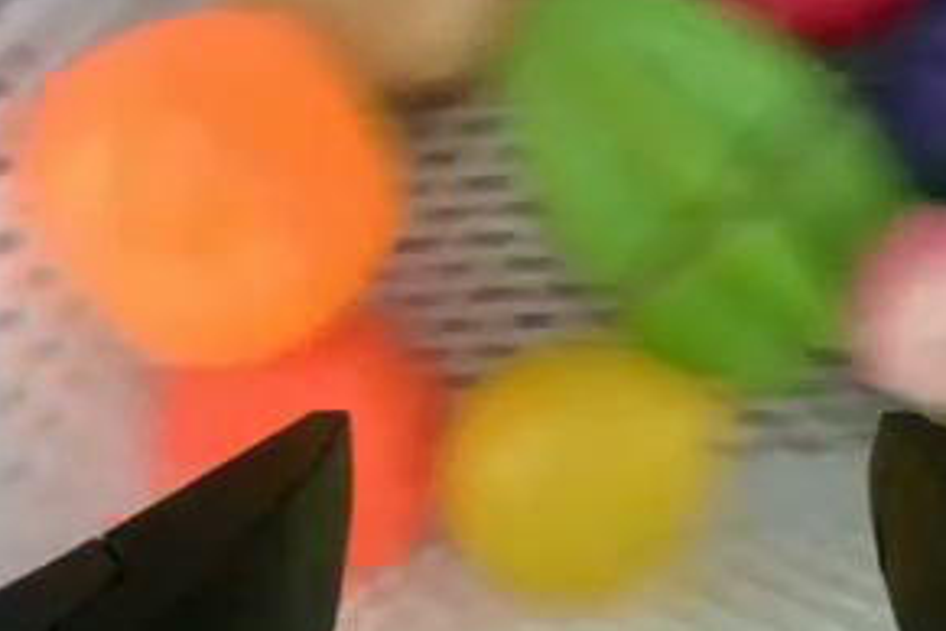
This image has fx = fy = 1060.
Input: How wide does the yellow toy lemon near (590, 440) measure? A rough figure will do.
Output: 4 centimeters
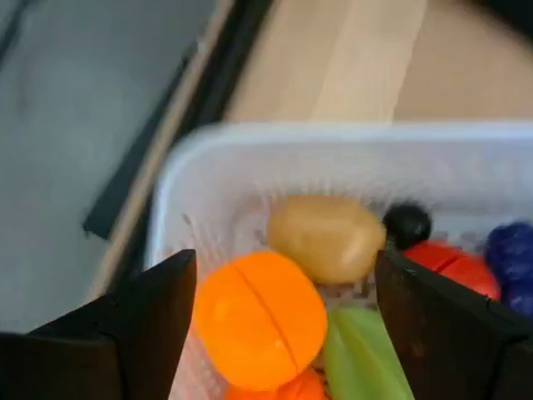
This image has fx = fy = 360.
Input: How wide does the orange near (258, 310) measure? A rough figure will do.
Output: 4 centimeters
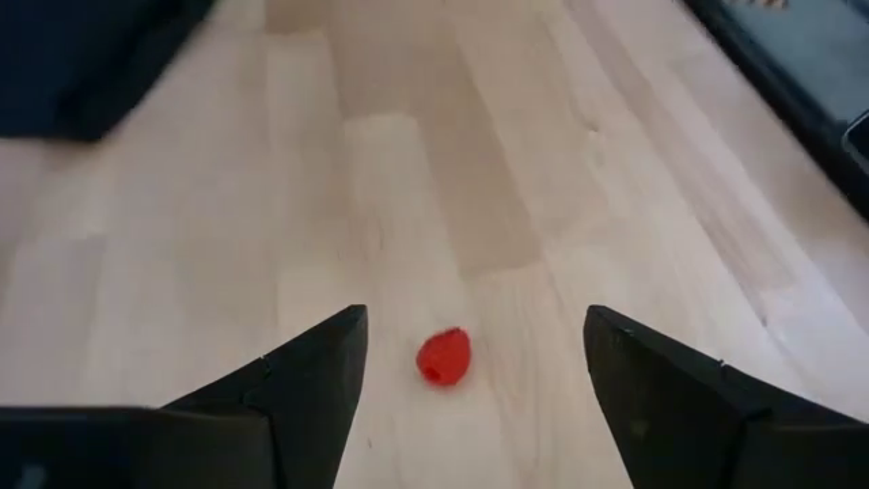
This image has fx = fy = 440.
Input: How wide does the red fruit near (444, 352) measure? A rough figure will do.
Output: 2 centimeters
